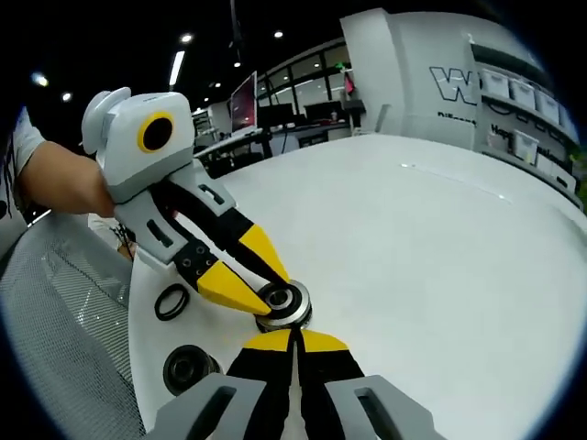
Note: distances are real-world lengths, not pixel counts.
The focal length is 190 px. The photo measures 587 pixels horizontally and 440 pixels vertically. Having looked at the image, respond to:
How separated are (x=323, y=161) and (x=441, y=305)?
1.542ft

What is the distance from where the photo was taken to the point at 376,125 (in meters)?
1.876

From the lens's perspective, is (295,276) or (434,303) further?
(295,276)

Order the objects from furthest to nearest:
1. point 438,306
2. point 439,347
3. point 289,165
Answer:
point 289,165
point 438,306
point 439,347

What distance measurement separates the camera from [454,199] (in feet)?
0.773

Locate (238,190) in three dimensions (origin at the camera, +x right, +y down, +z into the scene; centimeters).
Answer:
(-13.1, -9.5, 41.7)

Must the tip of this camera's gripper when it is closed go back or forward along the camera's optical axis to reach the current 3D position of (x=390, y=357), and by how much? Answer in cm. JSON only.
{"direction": "back", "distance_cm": 3.3}

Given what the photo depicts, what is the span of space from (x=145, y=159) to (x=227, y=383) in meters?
0.130

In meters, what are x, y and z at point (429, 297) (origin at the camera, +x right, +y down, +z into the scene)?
(0.105, 0.051, 0.120)

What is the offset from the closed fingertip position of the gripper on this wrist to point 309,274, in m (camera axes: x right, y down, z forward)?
(0.008, -0.024, 0.044)

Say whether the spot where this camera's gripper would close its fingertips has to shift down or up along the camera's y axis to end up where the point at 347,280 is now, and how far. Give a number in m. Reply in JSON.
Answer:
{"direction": "up", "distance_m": 0.021}

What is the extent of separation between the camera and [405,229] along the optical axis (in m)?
0.197

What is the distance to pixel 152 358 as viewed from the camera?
0.104 meters

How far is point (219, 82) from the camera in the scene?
10.800 ft

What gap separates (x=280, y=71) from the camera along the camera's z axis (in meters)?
3.385

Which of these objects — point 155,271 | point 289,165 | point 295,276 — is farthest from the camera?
point 289,165

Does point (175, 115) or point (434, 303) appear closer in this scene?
point (175, 115)

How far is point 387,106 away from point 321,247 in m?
2.233

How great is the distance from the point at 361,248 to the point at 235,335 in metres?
0.140

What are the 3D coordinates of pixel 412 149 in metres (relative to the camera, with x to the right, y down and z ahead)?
(0.415, -0.295, 0.558)

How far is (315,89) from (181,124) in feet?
13.782

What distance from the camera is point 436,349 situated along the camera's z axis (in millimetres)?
84

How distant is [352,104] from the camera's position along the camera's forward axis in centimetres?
193.9

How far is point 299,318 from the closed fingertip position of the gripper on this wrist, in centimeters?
1.1

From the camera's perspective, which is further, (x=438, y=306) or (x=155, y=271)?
(x=155, y=271)

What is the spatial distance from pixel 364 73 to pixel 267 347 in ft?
8.903

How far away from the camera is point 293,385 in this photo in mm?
89
